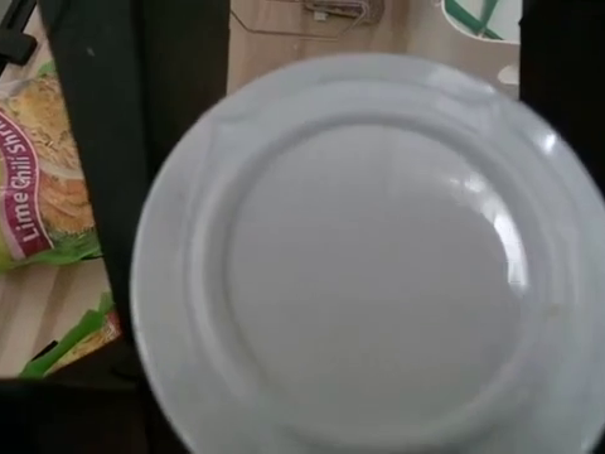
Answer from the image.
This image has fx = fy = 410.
i need the depth for the spot at 589,323 Answer: 3.4 cm
Can you tell me which is farther away, the spot at 426,387 or the spot at 47,236? Answer: the spot at 47,236
Taking the spot at 453,372 as the closer one, how much farther is the spot at 14,358? Answer: 18.8 cm
